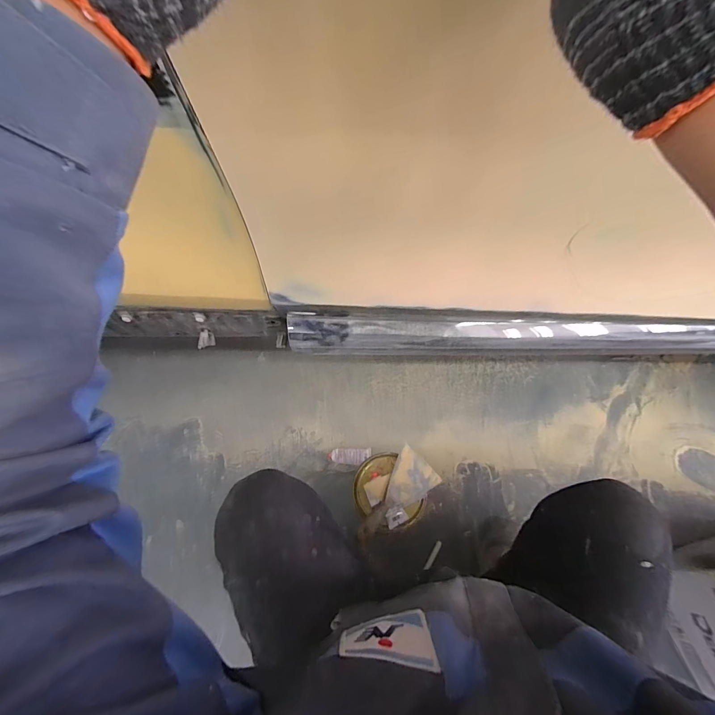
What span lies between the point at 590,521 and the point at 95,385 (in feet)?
1.894

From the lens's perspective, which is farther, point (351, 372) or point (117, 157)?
point (351, 372)

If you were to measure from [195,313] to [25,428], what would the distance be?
48.3cm

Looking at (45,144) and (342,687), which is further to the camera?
(342,687)

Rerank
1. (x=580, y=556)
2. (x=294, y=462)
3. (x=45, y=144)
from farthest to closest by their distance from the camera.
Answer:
(x=294, y=462)
(x=580, y=556)
(x=45, y=144)

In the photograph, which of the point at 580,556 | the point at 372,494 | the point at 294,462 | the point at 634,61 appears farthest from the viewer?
the point at 294,462

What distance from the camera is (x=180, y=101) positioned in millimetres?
263

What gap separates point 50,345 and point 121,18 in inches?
4.57

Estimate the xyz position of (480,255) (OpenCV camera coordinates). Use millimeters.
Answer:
(151, -125, 421)

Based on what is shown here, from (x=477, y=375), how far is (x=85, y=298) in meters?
0.987

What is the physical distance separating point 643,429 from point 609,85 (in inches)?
41.80

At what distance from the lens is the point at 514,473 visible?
87.7cm

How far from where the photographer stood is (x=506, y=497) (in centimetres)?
85.5

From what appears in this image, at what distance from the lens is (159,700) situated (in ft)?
0.520

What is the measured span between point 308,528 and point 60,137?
18.48 inches

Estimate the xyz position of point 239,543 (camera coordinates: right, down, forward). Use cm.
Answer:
(-15.2, 23.9, 44.0)

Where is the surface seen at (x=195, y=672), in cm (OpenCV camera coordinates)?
(-9.5, 18.5, 20.1)

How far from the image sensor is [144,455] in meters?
0.922

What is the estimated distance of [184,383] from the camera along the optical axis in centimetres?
102.3

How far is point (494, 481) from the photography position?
0.873 m

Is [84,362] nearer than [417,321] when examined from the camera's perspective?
Yes

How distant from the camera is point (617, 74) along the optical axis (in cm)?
14.1

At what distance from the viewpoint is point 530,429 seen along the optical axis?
3.047 feet
